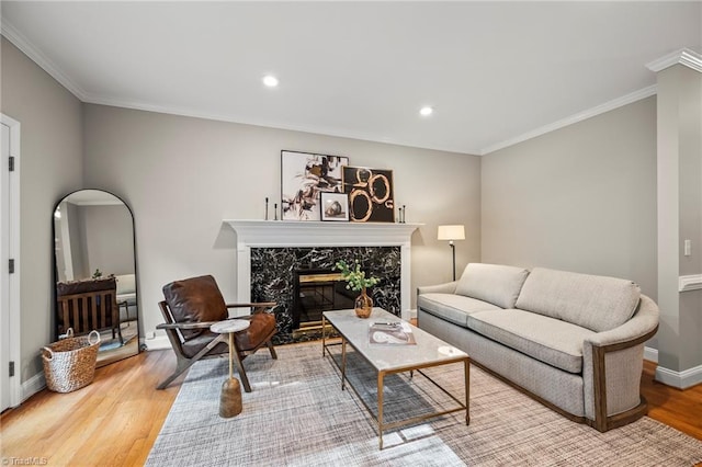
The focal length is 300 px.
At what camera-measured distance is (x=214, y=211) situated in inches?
140

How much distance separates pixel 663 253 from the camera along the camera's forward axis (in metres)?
2.56

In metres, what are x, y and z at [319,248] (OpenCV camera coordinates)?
(-0.41, 0.19, 3.90)

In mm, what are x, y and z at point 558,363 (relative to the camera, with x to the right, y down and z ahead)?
(1458, 912, 2090)

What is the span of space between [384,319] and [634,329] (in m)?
1.81

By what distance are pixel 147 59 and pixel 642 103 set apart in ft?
15.2

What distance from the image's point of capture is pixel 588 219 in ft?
11.4

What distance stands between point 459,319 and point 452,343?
323 mm

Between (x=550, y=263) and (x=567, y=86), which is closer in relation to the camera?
(x=567, y=86)

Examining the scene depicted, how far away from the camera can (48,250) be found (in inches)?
102

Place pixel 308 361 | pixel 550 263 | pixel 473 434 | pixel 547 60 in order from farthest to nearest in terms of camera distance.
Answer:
pixel 550 263 → pixel 308 361 → pixel 547 60 → pixel 473 434

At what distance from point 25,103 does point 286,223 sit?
7.72ft

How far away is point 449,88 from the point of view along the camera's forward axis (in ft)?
9.68

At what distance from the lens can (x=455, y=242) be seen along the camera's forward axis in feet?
15.8

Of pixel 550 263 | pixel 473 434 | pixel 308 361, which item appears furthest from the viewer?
pixel 550 263

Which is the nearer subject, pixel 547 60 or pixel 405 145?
pixel 547 60

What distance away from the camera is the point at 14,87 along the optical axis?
222 cm

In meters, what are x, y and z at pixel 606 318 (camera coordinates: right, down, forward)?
(2.03, 0.68, 2.37)

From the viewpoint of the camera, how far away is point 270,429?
1956 mm

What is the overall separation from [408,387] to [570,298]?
1671mm

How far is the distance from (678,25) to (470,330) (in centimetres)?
281

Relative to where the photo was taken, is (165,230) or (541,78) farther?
(165,230)

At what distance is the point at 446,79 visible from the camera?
2.79 metres
